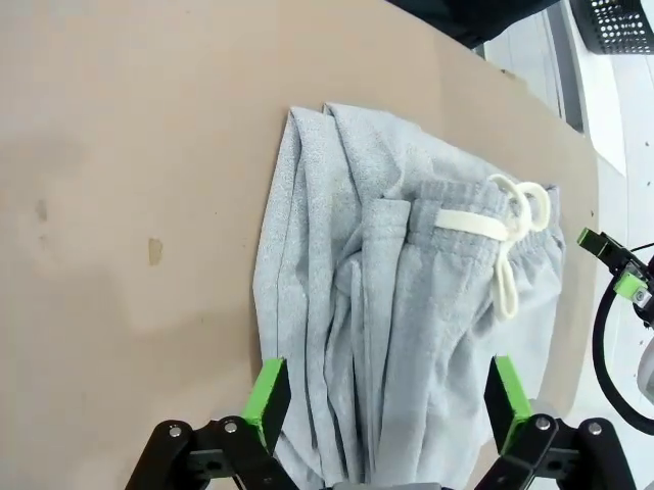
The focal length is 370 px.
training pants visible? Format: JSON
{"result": true}
